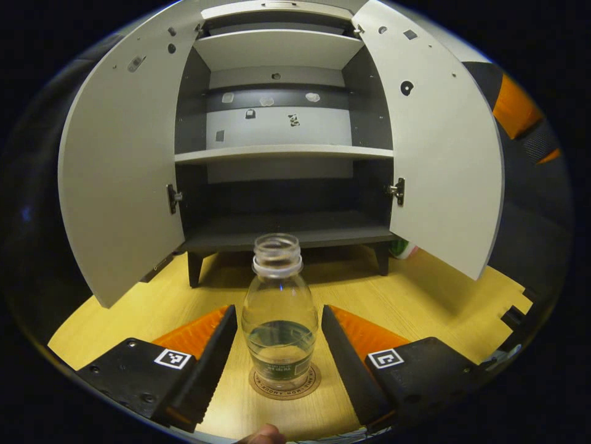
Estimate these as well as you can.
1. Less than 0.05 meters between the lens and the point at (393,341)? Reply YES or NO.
NO
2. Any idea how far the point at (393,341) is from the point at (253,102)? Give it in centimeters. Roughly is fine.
72 centimeters
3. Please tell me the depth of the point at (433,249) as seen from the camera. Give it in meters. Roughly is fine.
0.28 meters
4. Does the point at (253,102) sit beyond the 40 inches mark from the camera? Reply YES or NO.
NO
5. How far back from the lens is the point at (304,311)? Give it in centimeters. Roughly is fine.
12 centimeters
